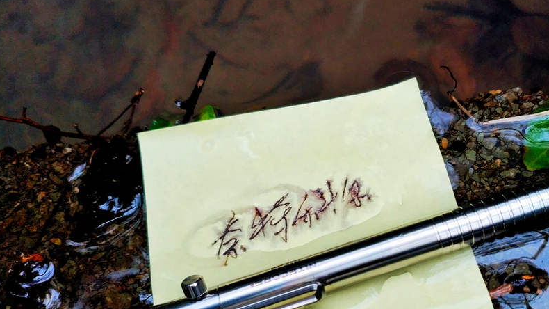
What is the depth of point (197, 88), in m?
0.175
